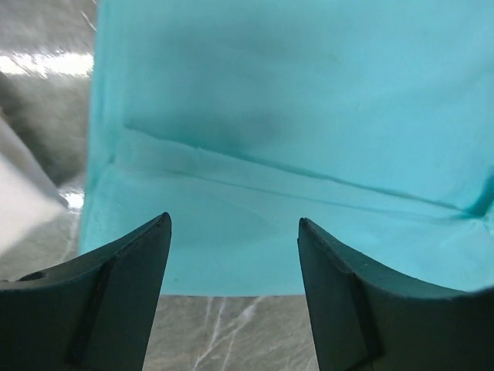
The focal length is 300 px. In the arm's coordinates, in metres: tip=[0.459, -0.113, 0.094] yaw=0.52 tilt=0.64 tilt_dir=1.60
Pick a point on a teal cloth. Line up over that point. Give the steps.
Teal cloth: pixel (245, 117)
Going straight down, the gripper lands at: (202, 178)
Gap right in the image ≈ 0.032 m
Gap up in the image ≈ 0.043 m
Image right, in the arm's axes = (cos(yaw), sin(yaw)) = (cos(0.52), sin(0.52)) = (0.868, 0.497)
Image up, in the arm's axes = (-sin(yaw), cos(yaw)) = (-0.497, 0.868)
Move = gap right * image right + gap up * image up = 0.032 * (0.868, 0.497) + 0.043 * (-0.497, 0.868) = (0.006, 0.053) m
Goal = tip + move = (0.459, -0.113) + (0.006, 0.053) = (0.465, -0.060) m
Distance to move = sqrt(0.006^2 + 0.053^2) = 0.053 m
Already lined up (within 0.02 m)? 0.053 >= 0.02, so no
